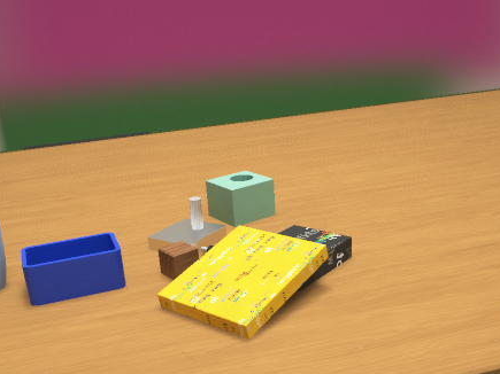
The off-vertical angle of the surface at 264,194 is 0°.
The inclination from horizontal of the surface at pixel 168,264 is 90°.
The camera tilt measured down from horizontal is 17°.
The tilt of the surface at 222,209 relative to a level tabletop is 90°.
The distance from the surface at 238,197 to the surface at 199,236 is 8.3 cm.
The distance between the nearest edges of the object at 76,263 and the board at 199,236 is 5.4 cm.
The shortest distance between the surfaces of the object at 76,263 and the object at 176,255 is 3.7 cm.
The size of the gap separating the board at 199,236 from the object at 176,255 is 1.9 cm.
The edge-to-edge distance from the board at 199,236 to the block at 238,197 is 3.1 cm.
